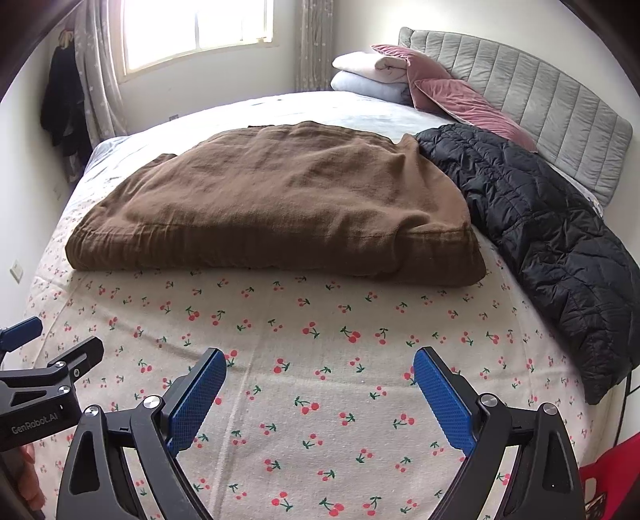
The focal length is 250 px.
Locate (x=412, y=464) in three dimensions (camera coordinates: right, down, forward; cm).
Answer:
(6.4, 13.3, 12.0)

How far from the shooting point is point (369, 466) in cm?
12.3

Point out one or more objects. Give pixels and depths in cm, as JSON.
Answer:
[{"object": "bare cherry-print sheet", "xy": [320, 352], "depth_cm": 18.0}]

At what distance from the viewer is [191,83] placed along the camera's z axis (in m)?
1.422

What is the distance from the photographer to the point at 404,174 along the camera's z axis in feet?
0.979

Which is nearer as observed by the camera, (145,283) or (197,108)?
(145,283)

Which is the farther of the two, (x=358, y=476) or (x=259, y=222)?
(x=259, y=222)

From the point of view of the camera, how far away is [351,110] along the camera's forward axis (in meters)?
0.818

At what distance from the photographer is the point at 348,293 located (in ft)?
0.714

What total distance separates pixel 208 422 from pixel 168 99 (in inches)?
95.83

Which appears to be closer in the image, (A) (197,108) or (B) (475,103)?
(B) (475,103)

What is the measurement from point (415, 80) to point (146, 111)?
6.829 ft

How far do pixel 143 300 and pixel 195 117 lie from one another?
3.188 ft

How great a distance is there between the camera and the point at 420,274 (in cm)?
21.3

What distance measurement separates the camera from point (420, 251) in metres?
0.201

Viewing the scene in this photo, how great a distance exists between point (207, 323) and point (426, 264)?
0.201m

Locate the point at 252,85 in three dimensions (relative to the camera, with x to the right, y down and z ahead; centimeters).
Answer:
(-62.8, -171.9, 168.6)

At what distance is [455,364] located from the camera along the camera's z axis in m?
0.171
